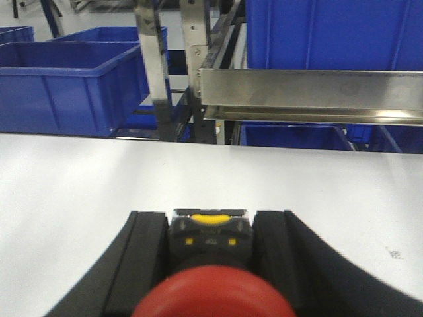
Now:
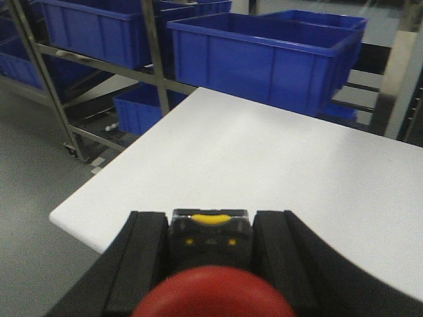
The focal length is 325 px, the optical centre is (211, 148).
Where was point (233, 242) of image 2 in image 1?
moved
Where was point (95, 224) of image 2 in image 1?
out of view
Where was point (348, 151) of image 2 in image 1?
[127, 165]
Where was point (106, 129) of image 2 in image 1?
out of view
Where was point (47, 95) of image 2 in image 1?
out of view
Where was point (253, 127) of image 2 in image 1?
[31, 164]
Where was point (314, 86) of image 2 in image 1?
[96, 107]
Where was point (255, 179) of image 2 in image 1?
[25, 223]
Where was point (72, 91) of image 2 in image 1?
out of view
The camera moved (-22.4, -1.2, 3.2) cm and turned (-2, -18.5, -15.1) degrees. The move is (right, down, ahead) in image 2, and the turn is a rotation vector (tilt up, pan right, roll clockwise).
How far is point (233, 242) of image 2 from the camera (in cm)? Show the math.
Match in image 1: it moved, so can't triangulate
Estimated depth ≈ 10.2 cm
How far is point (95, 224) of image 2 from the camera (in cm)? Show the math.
Match in image 1: out of view, so can't triangulate
Estimated depth ≈ 54.0 cm
